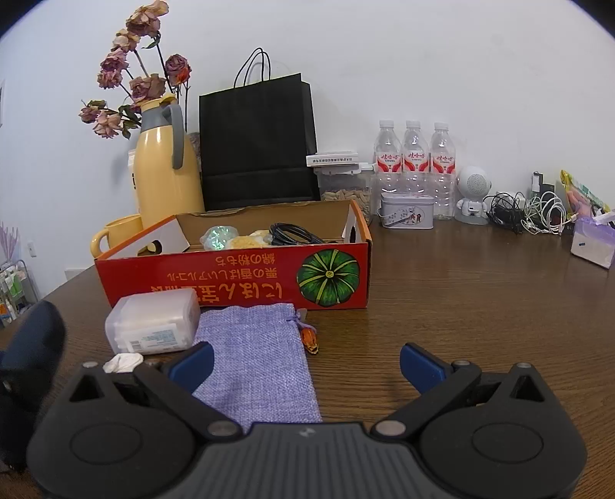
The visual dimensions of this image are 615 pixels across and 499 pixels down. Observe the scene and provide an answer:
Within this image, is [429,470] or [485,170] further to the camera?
[485,170]

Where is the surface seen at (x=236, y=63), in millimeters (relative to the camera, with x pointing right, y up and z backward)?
(-185, 547, -563)

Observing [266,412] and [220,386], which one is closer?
[266,412]

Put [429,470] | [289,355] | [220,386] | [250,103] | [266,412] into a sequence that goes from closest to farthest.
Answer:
[429,470], [266,412], [220,386], [289,355], [250,103]

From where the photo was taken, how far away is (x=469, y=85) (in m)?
0.489

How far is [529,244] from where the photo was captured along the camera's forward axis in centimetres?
42.8

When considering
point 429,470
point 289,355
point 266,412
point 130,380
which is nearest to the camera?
point 429,470

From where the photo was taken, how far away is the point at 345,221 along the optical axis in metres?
0.470

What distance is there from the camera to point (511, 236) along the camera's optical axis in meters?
0.476

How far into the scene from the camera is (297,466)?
4.5 cm

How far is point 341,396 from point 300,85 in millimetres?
540

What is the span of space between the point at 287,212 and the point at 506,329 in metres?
0.369

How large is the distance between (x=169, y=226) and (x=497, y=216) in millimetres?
702

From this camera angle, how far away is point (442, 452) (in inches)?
1.78

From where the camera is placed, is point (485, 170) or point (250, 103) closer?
point (250, 103)

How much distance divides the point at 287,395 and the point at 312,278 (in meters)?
0.120

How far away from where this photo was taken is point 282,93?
489 mm

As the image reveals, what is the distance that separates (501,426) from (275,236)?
304 millimetres

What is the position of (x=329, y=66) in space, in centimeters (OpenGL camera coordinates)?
(5.1, 49.7, -54.0)

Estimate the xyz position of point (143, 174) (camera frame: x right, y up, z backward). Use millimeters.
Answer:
(-315, 197, -458)

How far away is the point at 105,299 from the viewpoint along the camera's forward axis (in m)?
0.347

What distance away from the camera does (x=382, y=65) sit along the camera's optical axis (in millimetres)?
516

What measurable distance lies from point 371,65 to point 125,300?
674 millimetres
